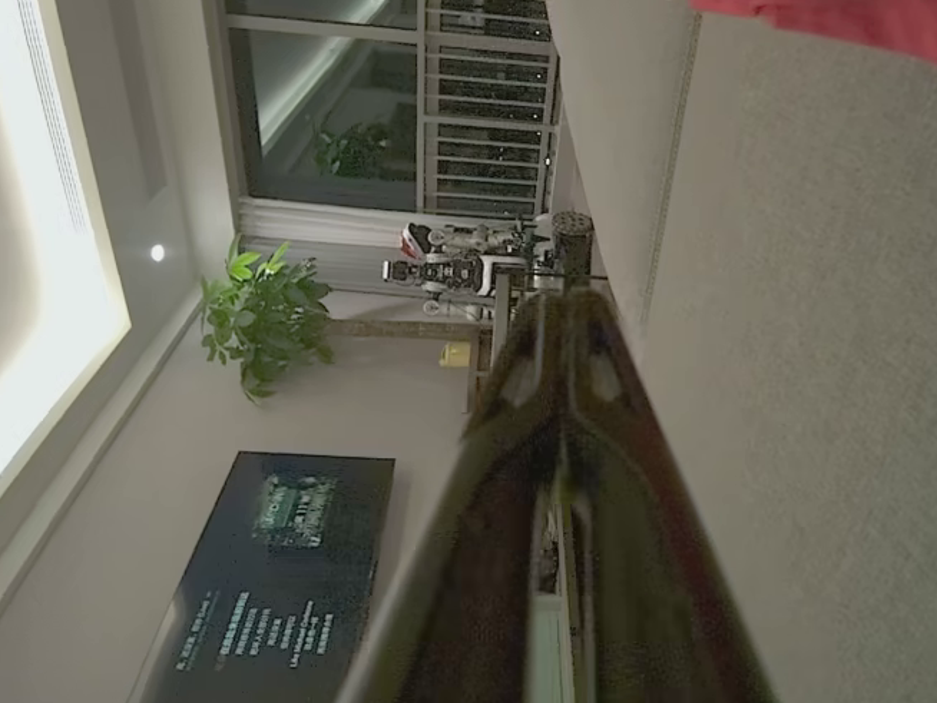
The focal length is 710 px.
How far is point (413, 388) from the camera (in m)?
3.896
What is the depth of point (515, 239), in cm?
352.9
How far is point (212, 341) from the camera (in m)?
3.928
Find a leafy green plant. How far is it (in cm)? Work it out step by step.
Position in the image: (262, 304)
Edge pixels: (264, 258), (270, 394)
Apparent span = √((270 − 264)² + (394 − 258)²) = 136 px
Actual span ≈ 76.4 cm
Distance from the camera = focal length × actual span ÷ apparent span = 710 × 76.4 ÷ 136 = 398.9 cm
